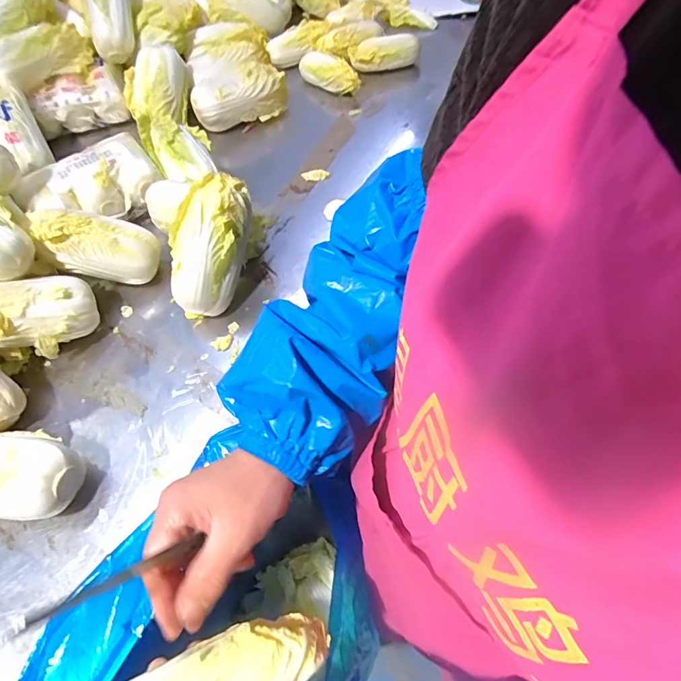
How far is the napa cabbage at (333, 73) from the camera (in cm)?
78.6
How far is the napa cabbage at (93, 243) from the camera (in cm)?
58.5
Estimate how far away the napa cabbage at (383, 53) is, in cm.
80.8
